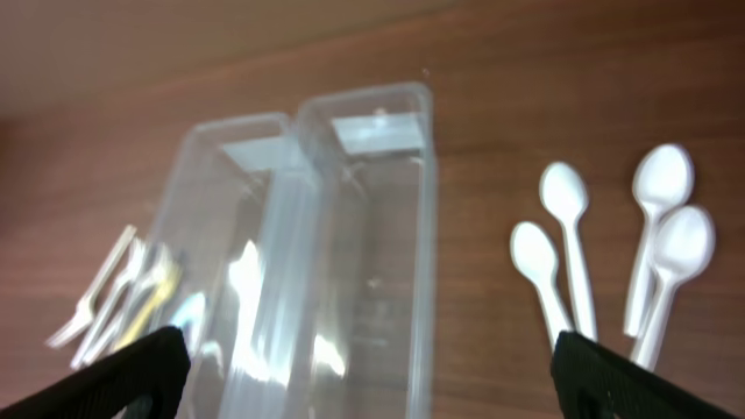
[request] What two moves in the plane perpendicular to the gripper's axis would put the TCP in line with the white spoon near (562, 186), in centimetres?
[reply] right by 18.0 cm / down by 5.8 cm
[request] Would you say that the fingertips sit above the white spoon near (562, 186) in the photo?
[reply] no
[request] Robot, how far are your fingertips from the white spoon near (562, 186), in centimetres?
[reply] 32.2 cm
